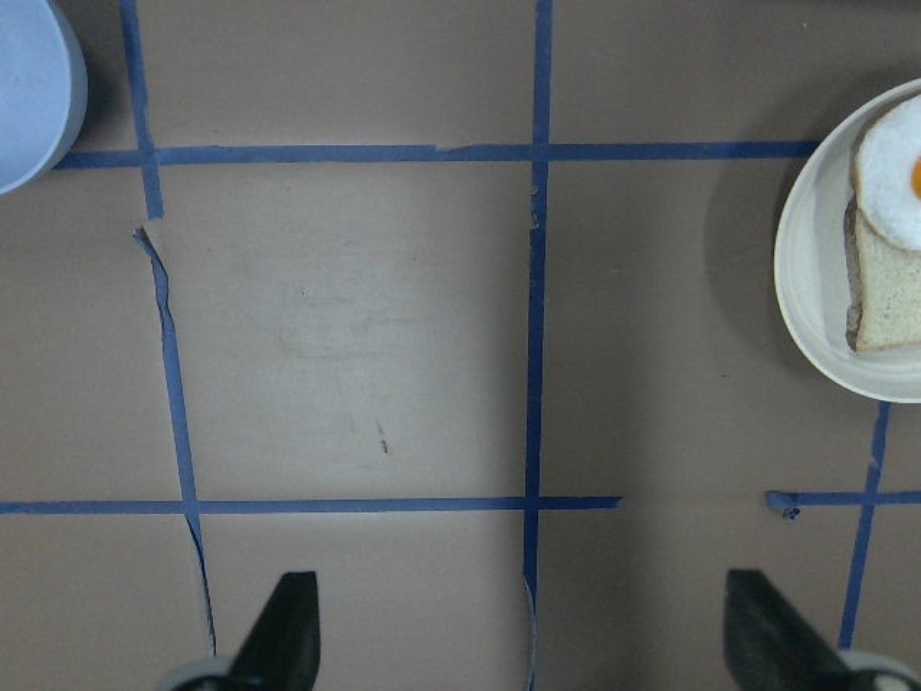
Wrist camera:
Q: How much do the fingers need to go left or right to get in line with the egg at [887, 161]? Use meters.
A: 0.229 meters right.
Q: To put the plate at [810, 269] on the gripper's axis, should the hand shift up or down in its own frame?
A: Up.
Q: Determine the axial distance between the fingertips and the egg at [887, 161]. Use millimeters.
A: 242 millimeters.
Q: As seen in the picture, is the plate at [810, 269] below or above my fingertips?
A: Above.
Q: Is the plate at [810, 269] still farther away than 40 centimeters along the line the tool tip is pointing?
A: No.
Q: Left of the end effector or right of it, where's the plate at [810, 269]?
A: Right.
